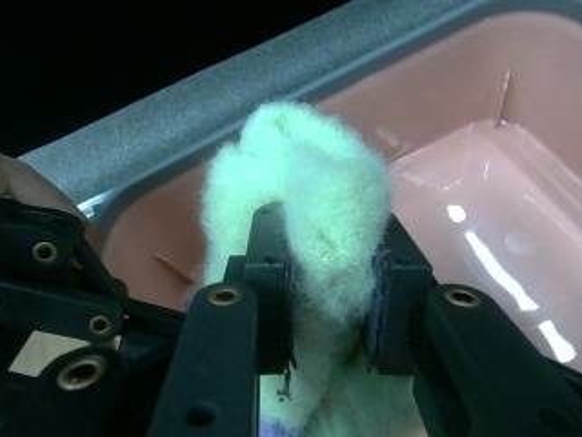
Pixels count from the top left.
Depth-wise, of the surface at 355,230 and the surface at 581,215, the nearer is the surface at 355,230.
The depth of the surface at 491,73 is twenty-three centimetres.
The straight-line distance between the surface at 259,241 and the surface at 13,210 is six centimetres.
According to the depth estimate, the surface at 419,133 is twenty-five centimetres from the camera.
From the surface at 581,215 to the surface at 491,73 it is nine centimetres.
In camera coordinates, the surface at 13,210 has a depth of nine centimetres.
